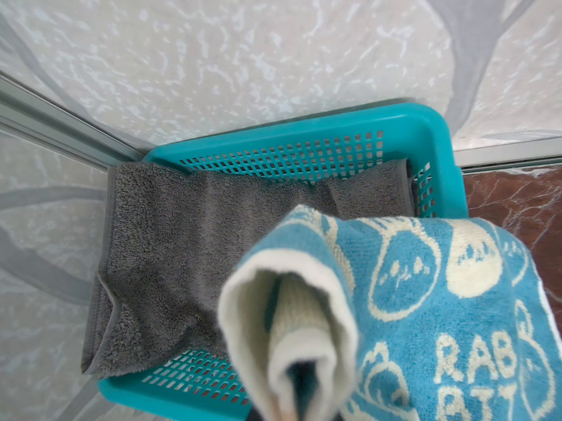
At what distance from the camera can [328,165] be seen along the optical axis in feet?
0.92

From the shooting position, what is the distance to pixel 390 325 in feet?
0.41

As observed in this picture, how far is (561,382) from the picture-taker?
5.45 inches

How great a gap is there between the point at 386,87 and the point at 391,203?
0.10 m

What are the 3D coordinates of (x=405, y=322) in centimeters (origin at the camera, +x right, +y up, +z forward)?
(6.9, -5.8, 12.7)

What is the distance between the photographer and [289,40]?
178mm

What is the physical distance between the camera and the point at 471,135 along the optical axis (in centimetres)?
27.0

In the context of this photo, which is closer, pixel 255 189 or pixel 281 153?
pixel 281 153

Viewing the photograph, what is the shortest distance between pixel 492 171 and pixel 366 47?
0.21 meters

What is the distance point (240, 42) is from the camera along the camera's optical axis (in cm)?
18.2

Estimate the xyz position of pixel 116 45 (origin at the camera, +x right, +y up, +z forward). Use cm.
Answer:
(-12.5, 11.8, 18.9)

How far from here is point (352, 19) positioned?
0.527 ft

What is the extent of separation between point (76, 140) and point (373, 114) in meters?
0.31

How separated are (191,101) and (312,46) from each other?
0.425ft

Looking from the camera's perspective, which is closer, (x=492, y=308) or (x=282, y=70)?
(x=492, y=308)

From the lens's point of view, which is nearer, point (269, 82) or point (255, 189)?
point (269, 82)

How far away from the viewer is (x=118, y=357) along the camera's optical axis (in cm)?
24.2

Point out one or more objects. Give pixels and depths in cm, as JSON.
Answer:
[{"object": "grey towel", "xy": [179, 237], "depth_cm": 30.6}]
